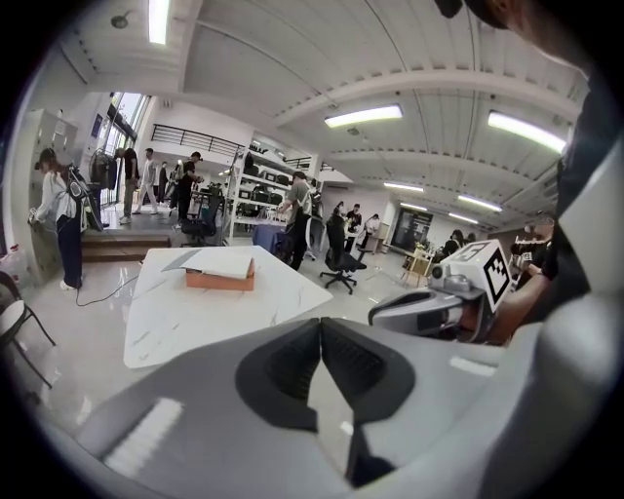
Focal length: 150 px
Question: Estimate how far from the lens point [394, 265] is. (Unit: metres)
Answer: 4.586

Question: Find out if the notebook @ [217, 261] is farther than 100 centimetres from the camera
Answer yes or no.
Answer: No

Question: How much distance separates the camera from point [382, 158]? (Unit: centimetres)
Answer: 297.1

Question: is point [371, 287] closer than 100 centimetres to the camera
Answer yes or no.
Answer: No

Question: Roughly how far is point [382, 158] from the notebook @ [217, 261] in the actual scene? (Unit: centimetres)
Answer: 383.7

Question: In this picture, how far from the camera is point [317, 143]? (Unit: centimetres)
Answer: 341.4

